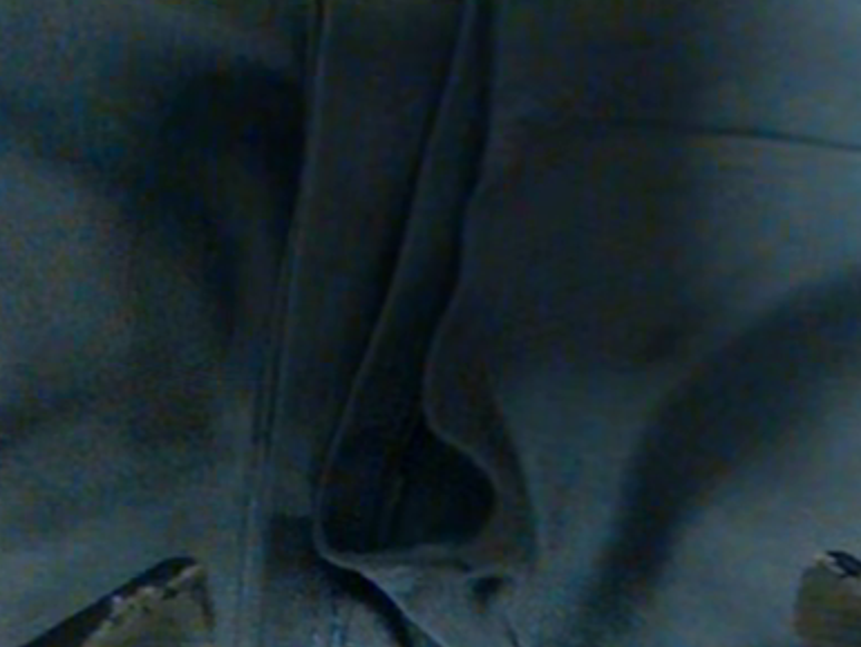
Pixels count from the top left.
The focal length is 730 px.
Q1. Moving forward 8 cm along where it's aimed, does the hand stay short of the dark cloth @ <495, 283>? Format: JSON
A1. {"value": false}

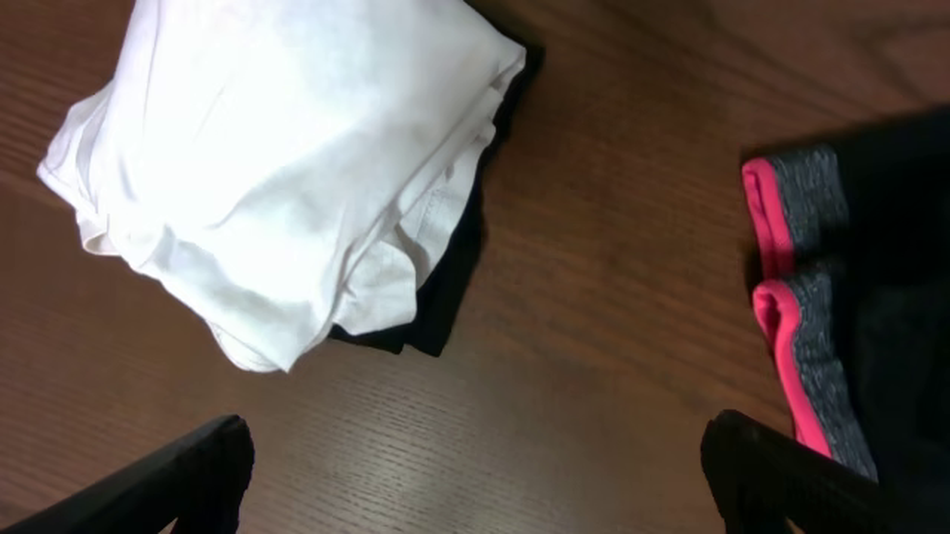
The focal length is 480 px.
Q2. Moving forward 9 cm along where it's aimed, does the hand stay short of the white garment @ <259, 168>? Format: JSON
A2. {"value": true}

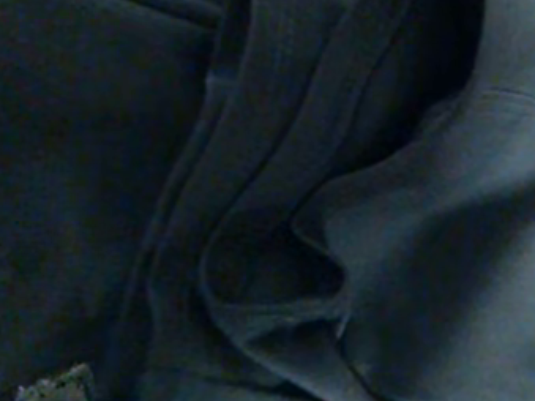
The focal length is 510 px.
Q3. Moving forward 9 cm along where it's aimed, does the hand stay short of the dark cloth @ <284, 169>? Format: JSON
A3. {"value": false}

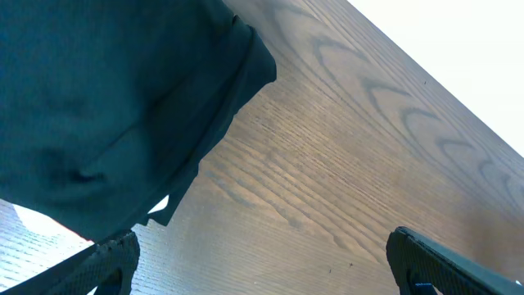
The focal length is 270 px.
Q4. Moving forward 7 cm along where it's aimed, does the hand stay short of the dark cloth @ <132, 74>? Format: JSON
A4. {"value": true}

